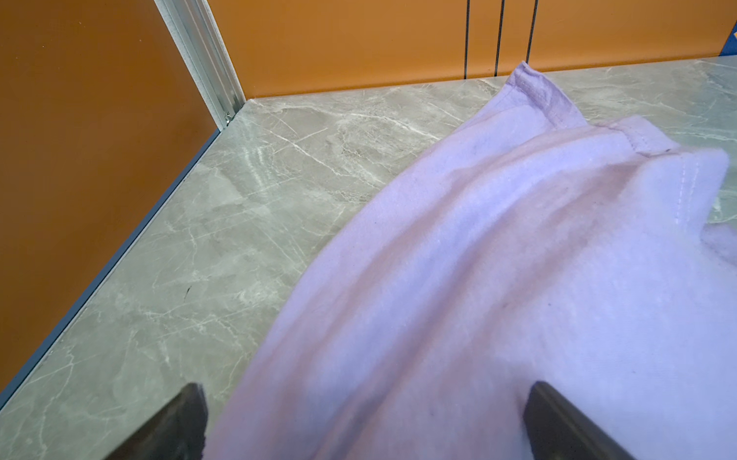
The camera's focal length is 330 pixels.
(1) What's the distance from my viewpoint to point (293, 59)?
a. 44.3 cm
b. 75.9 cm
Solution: a
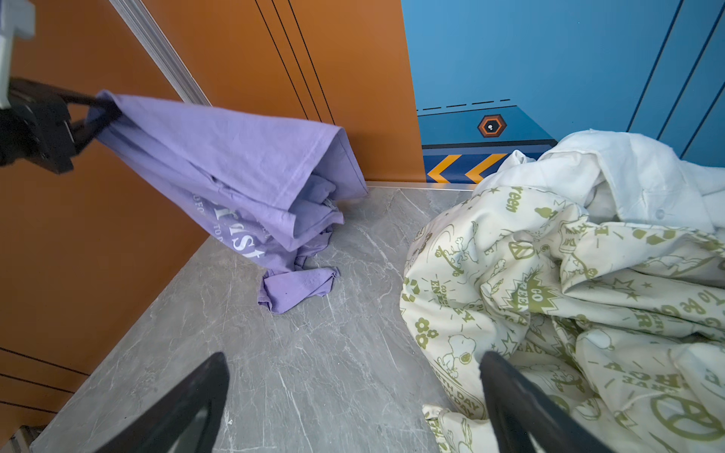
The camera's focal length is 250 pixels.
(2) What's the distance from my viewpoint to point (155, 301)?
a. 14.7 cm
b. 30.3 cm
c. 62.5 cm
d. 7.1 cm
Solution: c
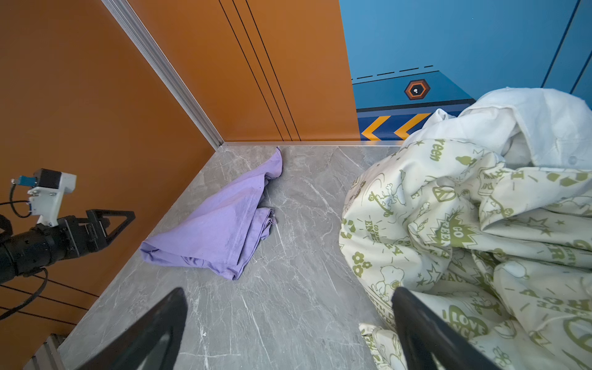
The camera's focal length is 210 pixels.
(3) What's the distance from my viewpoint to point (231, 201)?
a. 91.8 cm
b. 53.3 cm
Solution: b
